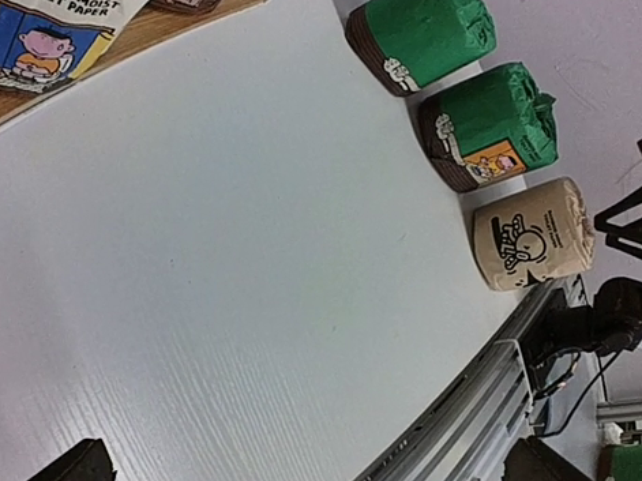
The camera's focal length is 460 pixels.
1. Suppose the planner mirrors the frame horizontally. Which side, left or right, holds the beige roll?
left
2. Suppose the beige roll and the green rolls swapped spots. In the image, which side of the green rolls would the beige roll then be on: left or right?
left
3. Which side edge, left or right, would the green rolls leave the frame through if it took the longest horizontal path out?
left
